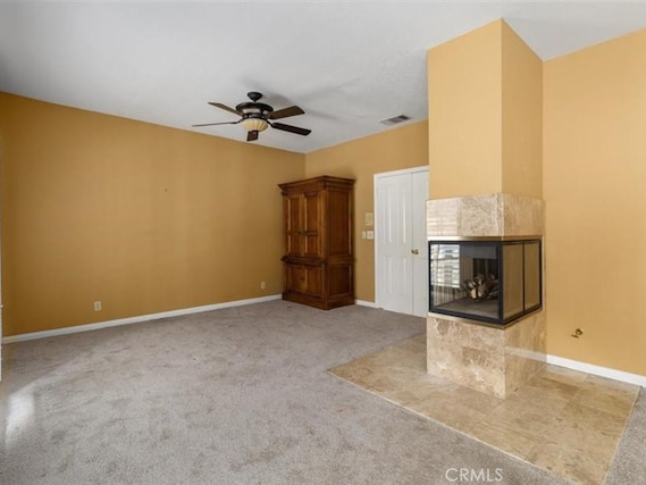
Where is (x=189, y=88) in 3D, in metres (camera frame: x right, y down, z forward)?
(-1.46, -1.68, 3.71)

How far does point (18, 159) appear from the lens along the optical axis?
3.88m

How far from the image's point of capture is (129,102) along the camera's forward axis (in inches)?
162

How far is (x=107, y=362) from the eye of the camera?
324 centimetres

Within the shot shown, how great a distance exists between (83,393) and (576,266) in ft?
13.7

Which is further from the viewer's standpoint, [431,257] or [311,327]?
[311,327]

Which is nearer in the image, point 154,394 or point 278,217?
point 154,394

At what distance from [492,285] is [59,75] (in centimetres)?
448

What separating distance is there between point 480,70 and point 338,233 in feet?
11.1

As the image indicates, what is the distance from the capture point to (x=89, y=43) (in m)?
2.83

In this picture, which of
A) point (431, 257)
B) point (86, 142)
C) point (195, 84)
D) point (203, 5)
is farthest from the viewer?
point (86, 142)

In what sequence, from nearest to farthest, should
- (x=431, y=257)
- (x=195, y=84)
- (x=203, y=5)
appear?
1. (x=203, y=5)
2. (x=431, y=257)
3. (x=195, y=84)

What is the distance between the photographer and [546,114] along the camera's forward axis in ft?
10.2

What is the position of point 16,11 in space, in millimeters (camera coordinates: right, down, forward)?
(-2217, -1667, 2457)

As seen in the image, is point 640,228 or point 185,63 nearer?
point 640,228

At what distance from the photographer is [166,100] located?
406 cm

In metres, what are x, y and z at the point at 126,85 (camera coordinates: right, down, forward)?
(-2.11, -1.68, 3.65)

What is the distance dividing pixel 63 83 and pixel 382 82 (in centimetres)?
336

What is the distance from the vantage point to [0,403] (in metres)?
2.48

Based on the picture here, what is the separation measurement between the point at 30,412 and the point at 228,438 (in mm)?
1494

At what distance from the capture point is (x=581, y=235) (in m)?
2.96

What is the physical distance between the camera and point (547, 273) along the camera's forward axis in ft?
10.3

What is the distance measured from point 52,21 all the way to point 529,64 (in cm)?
381
